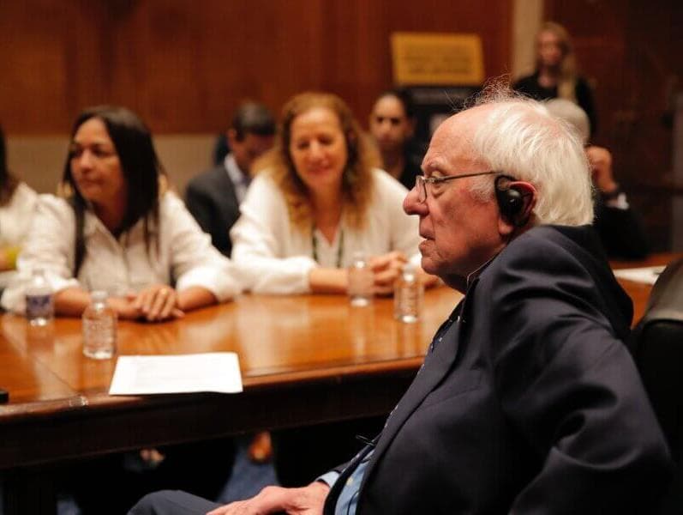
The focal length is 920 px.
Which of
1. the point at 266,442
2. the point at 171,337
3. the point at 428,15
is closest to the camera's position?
the point at 171,337

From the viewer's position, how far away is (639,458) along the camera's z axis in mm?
962

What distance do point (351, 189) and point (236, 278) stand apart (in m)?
0.56

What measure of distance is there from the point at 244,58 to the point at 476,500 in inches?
202

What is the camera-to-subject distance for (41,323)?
8.00 feet

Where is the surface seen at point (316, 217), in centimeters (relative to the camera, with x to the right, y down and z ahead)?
(-8, -14, 315)

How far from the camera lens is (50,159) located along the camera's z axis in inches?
214

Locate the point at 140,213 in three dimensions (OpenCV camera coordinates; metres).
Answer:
(-0.61, -0.13, 2.83)

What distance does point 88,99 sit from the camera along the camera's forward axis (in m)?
5.54

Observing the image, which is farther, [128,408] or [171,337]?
[171,337]

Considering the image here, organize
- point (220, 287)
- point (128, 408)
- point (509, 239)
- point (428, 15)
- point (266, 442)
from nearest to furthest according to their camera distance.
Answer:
point (509, 239), point (128, 408), point (220, 287), point (266, 442), point (428, 15)

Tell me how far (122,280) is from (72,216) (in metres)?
0.24

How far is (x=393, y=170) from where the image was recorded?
14.8 feet

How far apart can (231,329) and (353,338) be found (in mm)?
326

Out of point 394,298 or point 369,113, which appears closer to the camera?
point 394,298

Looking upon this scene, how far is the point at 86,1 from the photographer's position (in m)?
5.51

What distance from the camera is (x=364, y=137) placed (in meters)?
3.29

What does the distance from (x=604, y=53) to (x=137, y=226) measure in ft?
16.8

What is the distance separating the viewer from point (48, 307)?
2.45 metres

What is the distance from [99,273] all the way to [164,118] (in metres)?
3.15

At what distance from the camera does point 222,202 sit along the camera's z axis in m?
3.99

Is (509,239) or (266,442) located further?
(266,442)

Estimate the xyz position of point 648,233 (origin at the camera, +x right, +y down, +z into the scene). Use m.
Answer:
(2.38, -0.18, 7.16)
